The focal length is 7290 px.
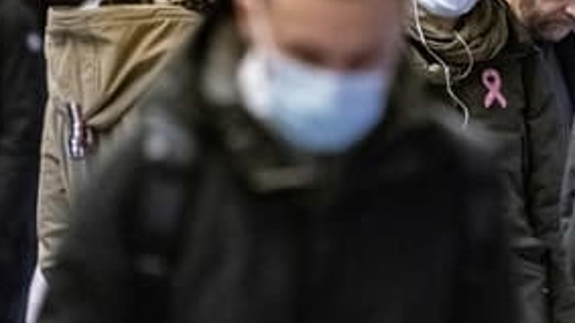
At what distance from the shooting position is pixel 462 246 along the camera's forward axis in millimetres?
7638

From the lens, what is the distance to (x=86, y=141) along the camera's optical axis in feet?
39.9

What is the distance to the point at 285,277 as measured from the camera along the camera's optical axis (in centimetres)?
738

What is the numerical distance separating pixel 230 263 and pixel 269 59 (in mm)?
225

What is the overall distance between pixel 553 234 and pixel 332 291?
19.7 ft

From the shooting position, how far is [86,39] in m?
12.0

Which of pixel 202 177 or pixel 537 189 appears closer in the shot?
pixel 202 177

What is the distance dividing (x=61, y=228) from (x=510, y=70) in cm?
135

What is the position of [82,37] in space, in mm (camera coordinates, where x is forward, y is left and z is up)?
(12030, 339, 204)

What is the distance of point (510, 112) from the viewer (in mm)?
13351

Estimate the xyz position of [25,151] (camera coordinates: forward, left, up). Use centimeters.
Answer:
(1743, 63, 2)

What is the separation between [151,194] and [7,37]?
10.1 m

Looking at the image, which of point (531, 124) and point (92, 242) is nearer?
point (92, 242)

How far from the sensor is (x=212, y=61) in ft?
24.8

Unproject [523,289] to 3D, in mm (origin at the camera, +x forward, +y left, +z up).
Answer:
(13055, -422, -229)

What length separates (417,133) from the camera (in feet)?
24.7

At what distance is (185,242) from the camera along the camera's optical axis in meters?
7.43

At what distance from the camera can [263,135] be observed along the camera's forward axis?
24.2 feet

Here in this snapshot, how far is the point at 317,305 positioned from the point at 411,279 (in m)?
0.15

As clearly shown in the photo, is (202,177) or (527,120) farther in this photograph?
(527,120)

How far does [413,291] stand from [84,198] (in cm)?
35
